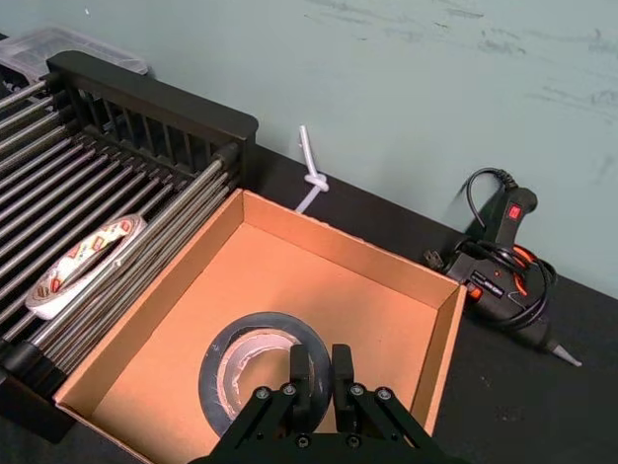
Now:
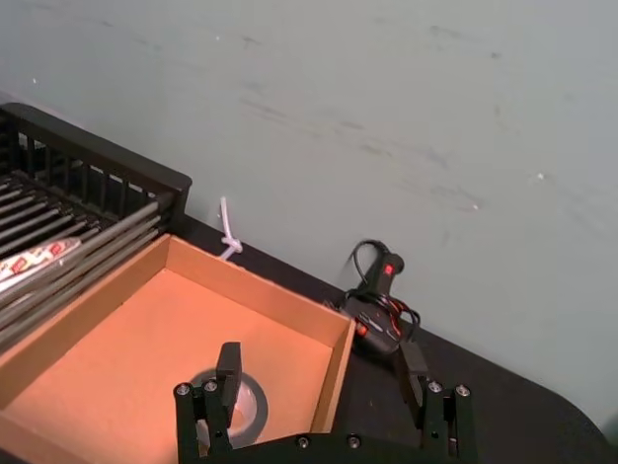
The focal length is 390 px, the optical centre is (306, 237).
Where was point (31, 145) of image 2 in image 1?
[89, 98]
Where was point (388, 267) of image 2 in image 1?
[514, 208]
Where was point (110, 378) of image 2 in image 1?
[196, 362]
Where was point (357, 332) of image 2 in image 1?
[470, 295]
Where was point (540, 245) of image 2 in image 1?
out of view
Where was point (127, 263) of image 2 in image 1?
[199, 234]
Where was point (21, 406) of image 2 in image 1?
[119, 394]
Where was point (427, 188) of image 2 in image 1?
[582, 95]
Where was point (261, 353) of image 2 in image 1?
[353, 322]
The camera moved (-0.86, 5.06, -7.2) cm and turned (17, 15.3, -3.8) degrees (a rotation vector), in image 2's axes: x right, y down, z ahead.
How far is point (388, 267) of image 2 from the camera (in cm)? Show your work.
Match in image 1: (514, 208)
Lens distortion: small
Corrected for the turn = (514, 208) rotated by (-17, -15.3, 3.8) degrees = (395, 333)
Parallax in y = 333 - 267 = 66 px
Pixels from centre = 333 - 237 = 96 px
Depth = (focal length * move down - pixels from centre * move ahead) / parallax = (390 * 5.06 - 96 * (-7.2)) / 66 = (1973.4 - (-691.2)) / 66 = 2664.6 / 66 = 40.4 cm
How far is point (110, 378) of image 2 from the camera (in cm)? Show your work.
Match in image 1: (196, 362)
Lens distortion: small
Corrected for the turn = (196, 362) rotated by (-17, -15.3, 3.8) degrees = (23, 524)
Parallax in y = 524 - 378 = 146 px
Pixels from centre = 524 - 237 = 287 px
Depth = (focal length * move down - pixels from centre * move ahead) / parallax = (390 * 5.06 - 287 * (-7.2)) / 146 = (1973.4 - (-2066.4)) / 146 = 4039.8 / 146 = 27.7 cm
